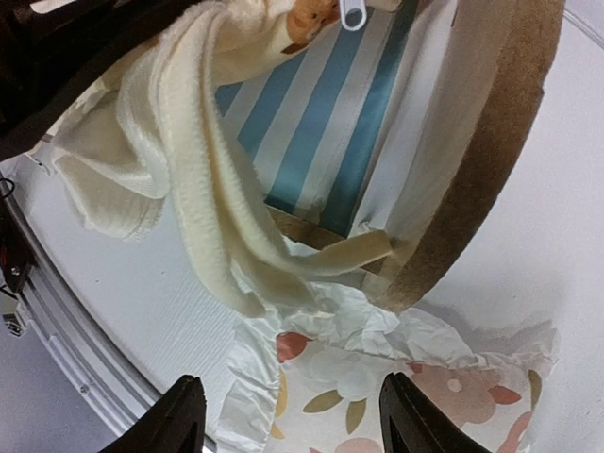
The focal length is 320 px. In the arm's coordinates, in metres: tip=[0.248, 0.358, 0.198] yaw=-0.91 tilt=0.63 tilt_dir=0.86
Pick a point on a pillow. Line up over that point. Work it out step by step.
Pillow: pixel (305, 392)
Where the gripper would land: (325, 319)
Offset right in the picture ≈ -0.014 m
Offset up in the picture ≈ -0.054 m
Picture right, in the arm's axes = (cos(yaw), sin(yaw)) = (cos(-0.91), sin(-0.91)) = (0.614, -0.790)
Picture up, in the arm's axes = (-sin(yaw), cos(yaw)) = (0.790, 0.614)
Move = offset right × picture right + offset up × picture up = -0.014 × (0.614, -0.790) + (-0.054) × (0.790, 0.614) = (-0.051, -0.022) m
New position = tip + move = (0.248, 0.358) + (-0.051, -0.022) = (0.197, 0.336) m
Length of the move = √((-0.051)² + (-0.022)²) = 0.056 m
Already lined up (within 0.02 m)? 0.056 ≥ 0.02, so no
